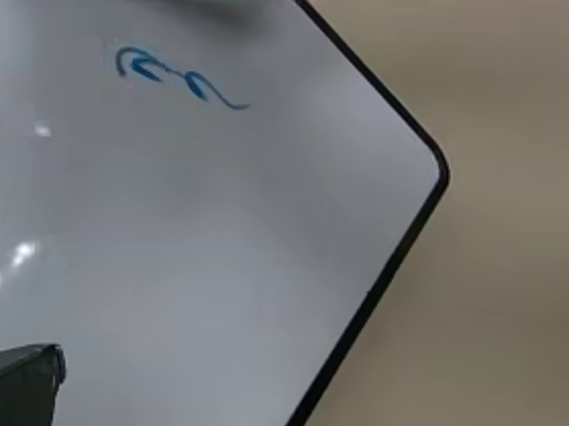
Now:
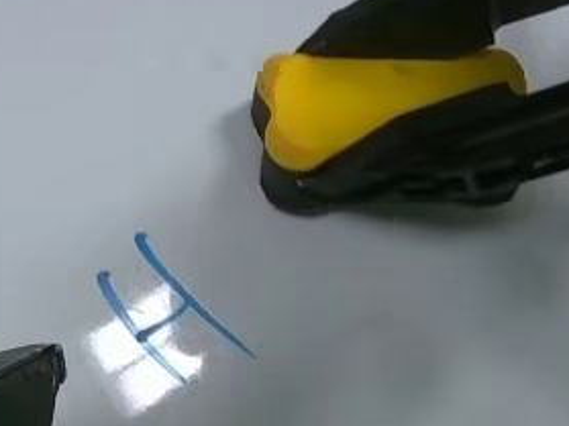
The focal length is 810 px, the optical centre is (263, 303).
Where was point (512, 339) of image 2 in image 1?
[104, 327]
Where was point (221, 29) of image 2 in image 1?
out of view
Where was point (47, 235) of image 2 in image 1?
out of view
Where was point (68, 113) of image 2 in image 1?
out of view
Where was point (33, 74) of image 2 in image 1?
out of view
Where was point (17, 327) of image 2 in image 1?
out of view
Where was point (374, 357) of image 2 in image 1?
out of view
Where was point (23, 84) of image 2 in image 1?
out of view
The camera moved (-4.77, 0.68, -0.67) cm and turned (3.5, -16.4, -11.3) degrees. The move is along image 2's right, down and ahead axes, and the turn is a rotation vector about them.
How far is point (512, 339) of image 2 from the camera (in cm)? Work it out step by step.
In image 1: (104, 327)
Lens distortion: small
Without the rotation = (104, 327) rotated by (-3.5, 16.4, 11.3) degrees = (330, 367)
Shift in x = 330 − 512 = -182 px
Pixels from centre = 330 − 263 = 67 px
Depth = (focal length × move right − pixels from centre × move ahead) / shift = (810 × (-4.77) − 67 × (-0.67)) / (-182) = (-3863.7 − (-44.89)) / (-182) = -3818.81 / (-182) = 21.0 cm
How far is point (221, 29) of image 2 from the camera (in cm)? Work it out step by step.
In image 1: out of view, so can't triangulate
Estimated depth ≈ 20.9 cm
